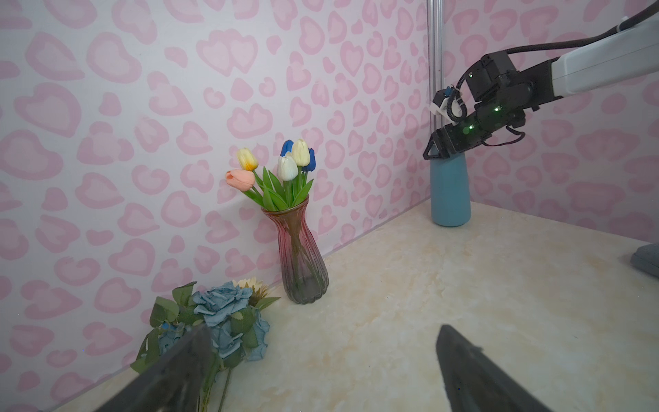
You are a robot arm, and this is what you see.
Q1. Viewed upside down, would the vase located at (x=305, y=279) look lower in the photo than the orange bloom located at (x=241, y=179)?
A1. no

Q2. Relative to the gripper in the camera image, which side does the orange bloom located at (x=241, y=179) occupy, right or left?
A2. left

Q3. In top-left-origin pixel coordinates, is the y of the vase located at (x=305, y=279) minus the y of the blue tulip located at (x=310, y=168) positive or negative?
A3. positive

